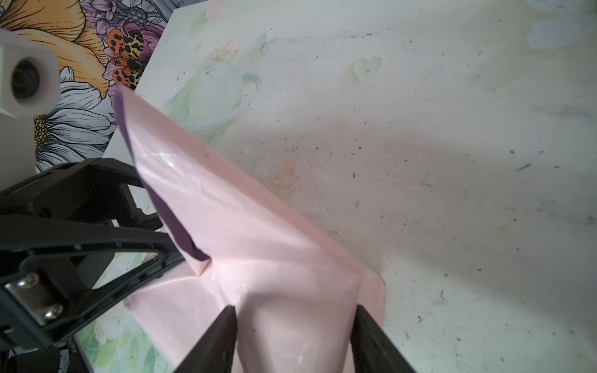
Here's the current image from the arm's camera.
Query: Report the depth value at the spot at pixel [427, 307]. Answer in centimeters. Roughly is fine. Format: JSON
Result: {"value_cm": 17}
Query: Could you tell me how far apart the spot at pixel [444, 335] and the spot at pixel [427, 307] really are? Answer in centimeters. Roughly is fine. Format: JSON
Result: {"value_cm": 2}
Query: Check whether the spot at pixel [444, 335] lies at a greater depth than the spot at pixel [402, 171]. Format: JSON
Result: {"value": false}
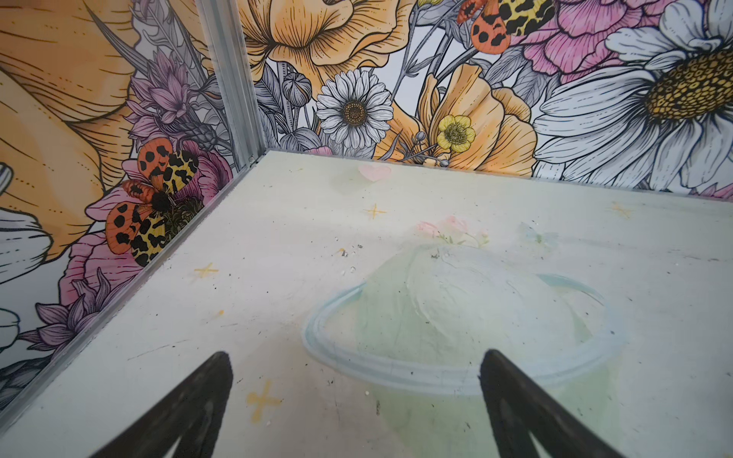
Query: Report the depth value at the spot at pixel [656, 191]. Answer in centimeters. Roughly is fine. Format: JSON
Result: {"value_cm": 41}
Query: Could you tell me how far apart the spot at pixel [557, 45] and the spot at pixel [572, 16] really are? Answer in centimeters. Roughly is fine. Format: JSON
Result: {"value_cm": 3}
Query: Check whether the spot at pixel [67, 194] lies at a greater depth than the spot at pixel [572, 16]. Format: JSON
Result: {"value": false}
